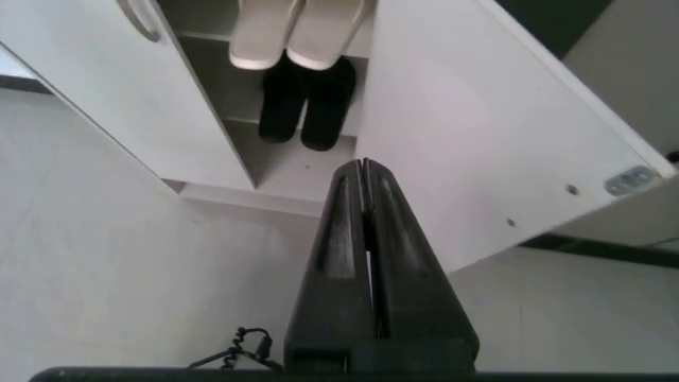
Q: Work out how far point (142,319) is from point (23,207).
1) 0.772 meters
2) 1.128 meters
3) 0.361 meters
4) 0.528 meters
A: 4)
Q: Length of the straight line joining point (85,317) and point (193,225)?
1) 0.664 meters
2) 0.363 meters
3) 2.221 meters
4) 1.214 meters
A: 2)
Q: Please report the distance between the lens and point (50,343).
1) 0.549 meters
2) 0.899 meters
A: 2)
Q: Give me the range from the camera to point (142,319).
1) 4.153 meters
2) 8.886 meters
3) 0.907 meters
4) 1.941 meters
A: 3)
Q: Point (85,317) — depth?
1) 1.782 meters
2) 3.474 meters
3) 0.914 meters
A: 3)
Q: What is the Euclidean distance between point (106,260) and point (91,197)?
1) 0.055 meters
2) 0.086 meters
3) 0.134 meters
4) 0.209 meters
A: 4)
